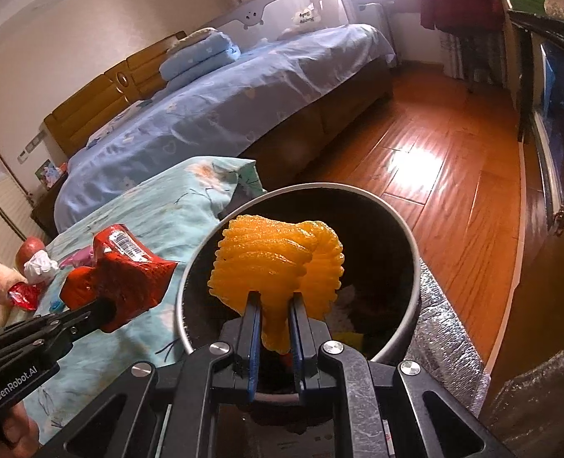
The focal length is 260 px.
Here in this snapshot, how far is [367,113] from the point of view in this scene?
132.1cm

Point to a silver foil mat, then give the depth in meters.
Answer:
[452,342], 0.303 meters

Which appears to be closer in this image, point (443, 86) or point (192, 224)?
point (192, 224)

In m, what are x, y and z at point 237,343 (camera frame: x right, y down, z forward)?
(-0.015, 0.040, 0.081)

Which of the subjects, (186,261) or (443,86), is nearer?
(186,261)

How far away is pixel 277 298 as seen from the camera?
0.110m

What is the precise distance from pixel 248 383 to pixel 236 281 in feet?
0.196

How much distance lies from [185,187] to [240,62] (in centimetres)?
129.2

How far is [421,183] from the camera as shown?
83.8 cm

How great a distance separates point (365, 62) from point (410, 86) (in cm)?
63.3

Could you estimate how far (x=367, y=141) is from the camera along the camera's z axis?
3.680 feet

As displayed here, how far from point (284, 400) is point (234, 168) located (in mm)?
352

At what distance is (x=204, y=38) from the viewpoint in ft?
4.308

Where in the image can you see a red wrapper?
(23,293)

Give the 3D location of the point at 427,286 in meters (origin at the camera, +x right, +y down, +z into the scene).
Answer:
(0.252, 0.097, 0.382)

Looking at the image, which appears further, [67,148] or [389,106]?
[67,148]

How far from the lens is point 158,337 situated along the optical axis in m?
0.170

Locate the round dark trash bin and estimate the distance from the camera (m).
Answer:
[411, 247], 0.168 m

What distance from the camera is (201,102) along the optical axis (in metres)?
0.647

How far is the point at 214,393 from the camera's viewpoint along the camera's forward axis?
2.45 inches

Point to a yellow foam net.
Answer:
(278, 263)
